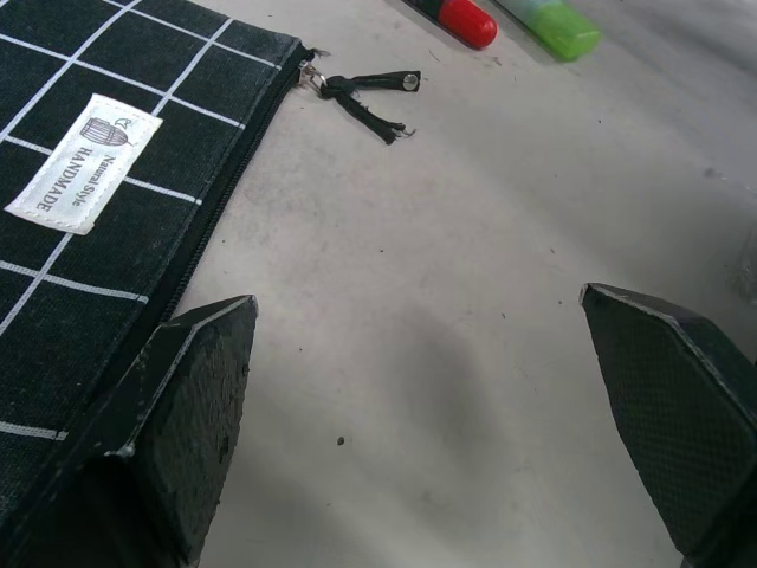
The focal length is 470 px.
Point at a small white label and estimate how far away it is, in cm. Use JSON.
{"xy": [83, 172], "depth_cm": 13.9}
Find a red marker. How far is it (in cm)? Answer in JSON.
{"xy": [477, 20], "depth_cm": 24.0}
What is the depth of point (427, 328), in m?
0.150
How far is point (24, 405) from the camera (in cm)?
10.6
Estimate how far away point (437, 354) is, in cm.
14.6
